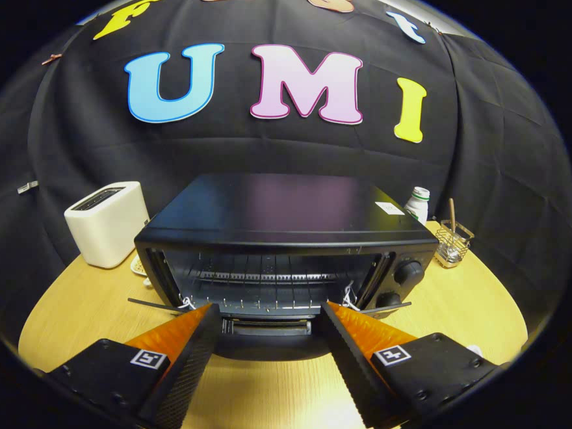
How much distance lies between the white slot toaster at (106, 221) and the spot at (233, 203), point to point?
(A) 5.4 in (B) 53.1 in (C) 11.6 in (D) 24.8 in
C
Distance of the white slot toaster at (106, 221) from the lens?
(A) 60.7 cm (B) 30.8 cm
B
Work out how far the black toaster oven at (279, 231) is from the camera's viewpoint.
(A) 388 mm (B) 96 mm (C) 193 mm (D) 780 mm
C
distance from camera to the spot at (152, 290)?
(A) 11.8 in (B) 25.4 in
A
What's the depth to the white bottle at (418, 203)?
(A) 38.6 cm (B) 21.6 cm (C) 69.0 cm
A
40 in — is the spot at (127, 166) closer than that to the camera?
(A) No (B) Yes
B
